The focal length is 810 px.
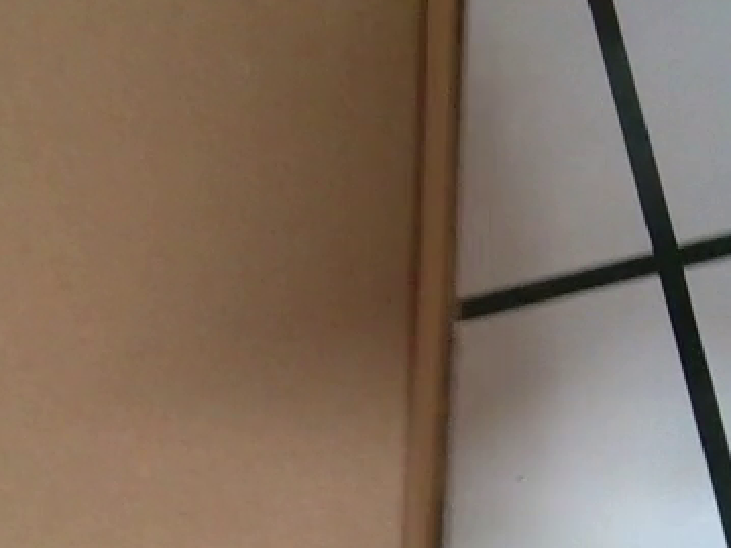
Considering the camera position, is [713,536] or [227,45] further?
[227,45]

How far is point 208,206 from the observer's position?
153 mm

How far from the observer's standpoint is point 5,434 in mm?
158

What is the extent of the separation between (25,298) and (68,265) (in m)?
0.012

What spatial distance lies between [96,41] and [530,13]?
0.083 meters

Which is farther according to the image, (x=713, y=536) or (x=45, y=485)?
(x=45, y=485)

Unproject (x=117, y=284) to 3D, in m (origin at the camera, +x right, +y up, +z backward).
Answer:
(-0.049, -0.002, -0.156)

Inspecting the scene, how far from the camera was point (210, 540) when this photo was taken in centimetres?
14.8

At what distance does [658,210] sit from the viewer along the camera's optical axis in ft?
0.453

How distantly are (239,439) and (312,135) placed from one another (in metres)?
0.058

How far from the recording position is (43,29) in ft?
0.534

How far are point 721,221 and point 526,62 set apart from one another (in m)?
0.042

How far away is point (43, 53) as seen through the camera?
0.162 m

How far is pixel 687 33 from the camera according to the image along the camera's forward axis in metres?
0.140

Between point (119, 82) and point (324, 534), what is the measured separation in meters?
0.096

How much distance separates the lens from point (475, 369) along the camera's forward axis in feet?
0.464

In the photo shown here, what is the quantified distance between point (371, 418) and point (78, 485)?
0.061 metres

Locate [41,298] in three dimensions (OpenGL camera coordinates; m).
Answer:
(-0.065, -0.005, -0.158)

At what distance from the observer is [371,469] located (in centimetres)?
14.3

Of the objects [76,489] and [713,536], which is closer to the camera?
[713,536]

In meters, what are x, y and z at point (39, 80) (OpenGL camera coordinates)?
(-0.066, 0.039, -0.162)
